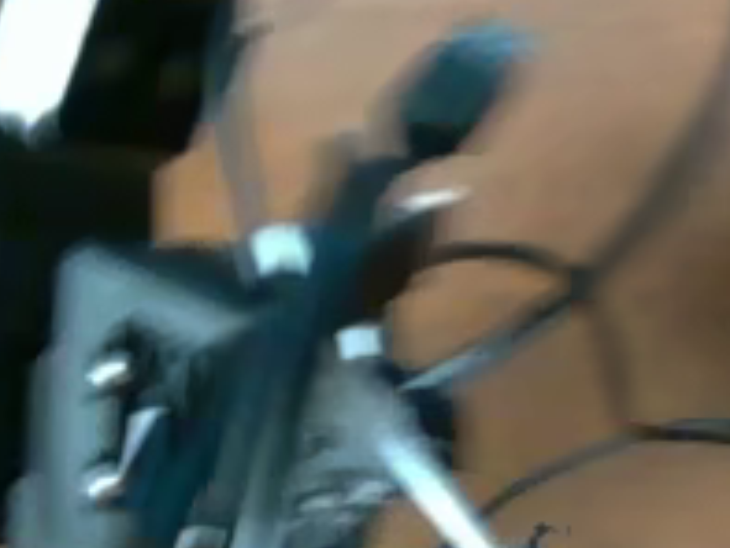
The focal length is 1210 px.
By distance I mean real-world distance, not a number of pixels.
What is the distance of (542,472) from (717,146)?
17.9 centimetres

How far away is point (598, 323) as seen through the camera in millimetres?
557

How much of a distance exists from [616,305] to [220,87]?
1.084 ft

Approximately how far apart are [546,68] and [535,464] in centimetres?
25.1

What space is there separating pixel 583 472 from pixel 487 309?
11.8 centimetres

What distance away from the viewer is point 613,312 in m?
0.555

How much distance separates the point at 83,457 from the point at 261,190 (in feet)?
1.871

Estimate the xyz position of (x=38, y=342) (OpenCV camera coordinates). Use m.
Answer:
(-0.063, 0.013, 0.238)

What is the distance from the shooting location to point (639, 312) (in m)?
0.545

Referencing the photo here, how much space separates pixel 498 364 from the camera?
1.905 ft

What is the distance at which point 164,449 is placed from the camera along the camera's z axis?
0.232m

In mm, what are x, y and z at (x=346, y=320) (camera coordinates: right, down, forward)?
(-3, 8, 218)

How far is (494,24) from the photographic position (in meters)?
0.738

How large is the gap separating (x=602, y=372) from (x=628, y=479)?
5.7 cm

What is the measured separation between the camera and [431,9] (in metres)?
0.791

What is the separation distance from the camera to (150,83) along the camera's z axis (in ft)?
0.831

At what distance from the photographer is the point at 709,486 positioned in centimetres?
47.5

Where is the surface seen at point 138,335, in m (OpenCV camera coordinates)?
(-0.042, 0.012, 0.232)
